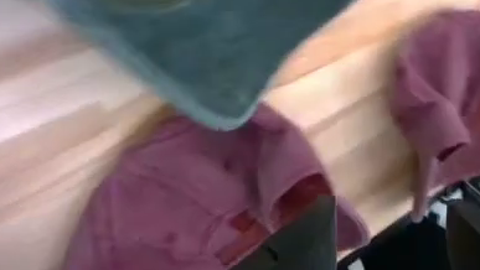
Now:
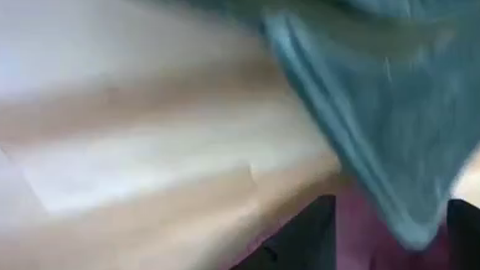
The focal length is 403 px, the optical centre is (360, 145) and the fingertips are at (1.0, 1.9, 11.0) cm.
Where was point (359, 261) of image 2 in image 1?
[211, 160]
